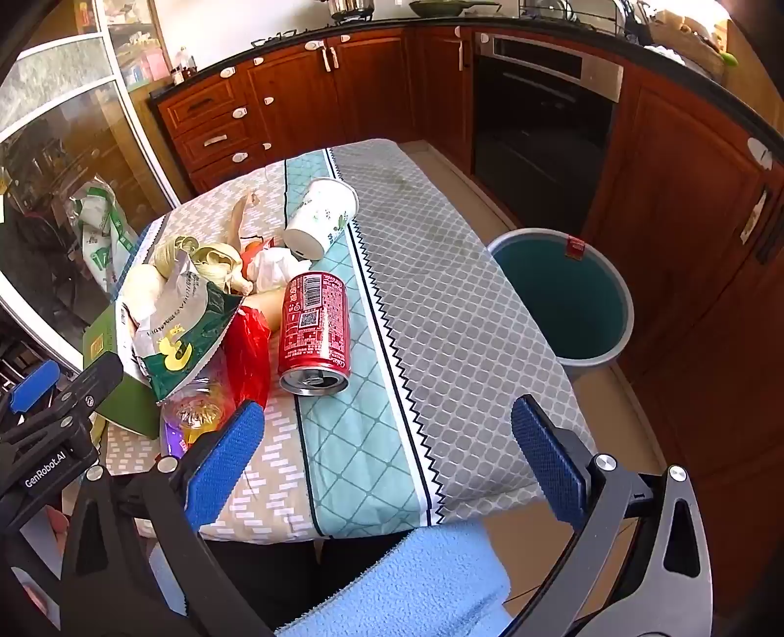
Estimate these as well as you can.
Query: Suppose two grippers wait at opposite side edges of the image. Which one, left or right, has the longer reach to the crumpled tissue?
Result: right
Query: With the gripper at the image centre, which of its sides is more likely to bump the crumpled tissue, right or left?
Result: left
